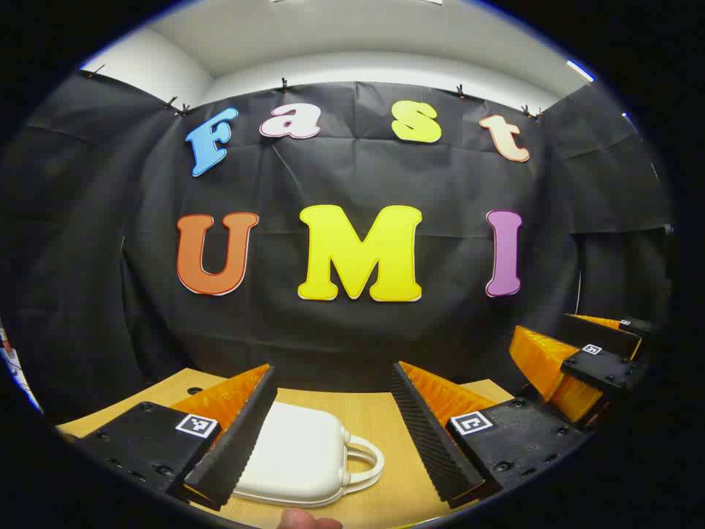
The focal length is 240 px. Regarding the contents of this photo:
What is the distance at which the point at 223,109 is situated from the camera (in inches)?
24.18

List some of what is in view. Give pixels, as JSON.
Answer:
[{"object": "small white suitcase", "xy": [299, 455]}]

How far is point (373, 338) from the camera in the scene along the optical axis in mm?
616

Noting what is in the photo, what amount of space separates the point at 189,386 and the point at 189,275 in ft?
1.285

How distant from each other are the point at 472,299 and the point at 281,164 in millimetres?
741

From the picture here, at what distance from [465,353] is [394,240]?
46.7 centimetres

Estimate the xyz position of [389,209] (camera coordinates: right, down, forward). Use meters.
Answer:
(0.104, -0.172, 0.625)

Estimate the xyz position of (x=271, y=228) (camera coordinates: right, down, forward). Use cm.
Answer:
(-22.8, -11.8, 62.2)

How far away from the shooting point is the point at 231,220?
2.009ft

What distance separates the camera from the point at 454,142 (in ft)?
2.158

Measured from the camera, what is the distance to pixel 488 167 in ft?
2.117

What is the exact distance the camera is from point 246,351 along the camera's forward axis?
1.975 ft

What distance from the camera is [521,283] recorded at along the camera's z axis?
629 millimetres

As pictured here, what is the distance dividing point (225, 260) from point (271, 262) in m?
0.147

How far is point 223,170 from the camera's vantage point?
2.018 feet
